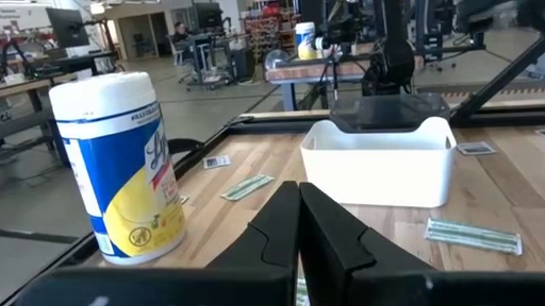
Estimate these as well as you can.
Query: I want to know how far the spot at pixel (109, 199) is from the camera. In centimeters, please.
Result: About 36.5 cm.
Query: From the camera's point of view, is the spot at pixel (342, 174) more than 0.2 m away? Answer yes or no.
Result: Yes.
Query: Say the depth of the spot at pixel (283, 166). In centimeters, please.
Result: The camera is 61.3 cm from the spot at pixel (283, 166).
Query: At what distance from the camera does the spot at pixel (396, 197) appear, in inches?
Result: Roughly 17.0 in from the viewpoint.
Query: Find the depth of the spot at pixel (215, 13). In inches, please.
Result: Close to 191.1 in.
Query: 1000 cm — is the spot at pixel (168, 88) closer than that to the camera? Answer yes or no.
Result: Yes.
